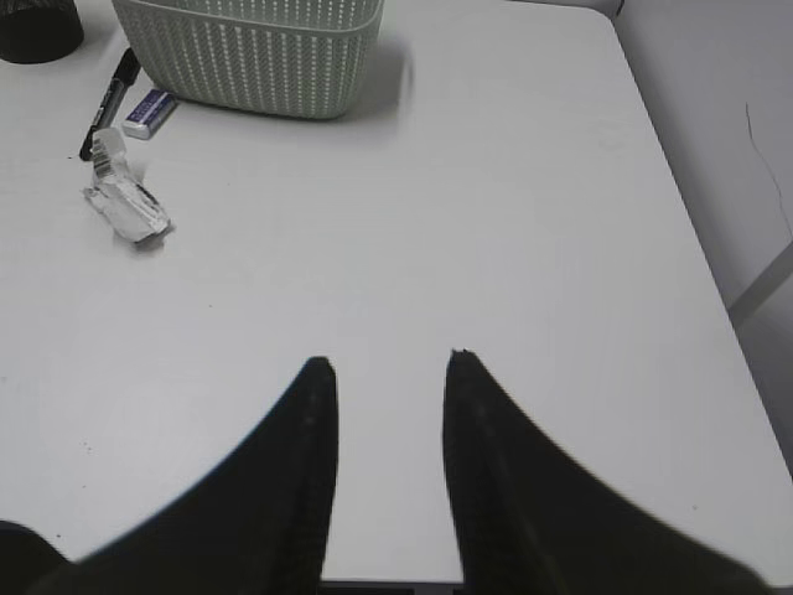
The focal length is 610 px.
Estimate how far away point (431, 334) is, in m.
0.395
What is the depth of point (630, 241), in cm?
46.3
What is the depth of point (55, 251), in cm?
40.8
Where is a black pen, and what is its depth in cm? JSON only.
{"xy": [128, 68], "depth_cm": 52.5}
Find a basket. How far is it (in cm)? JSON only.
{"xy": [270, 56], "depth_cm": 45.5}
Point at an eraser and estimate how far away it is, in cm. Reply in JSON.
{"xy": [155, 108], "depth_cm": 48.9}
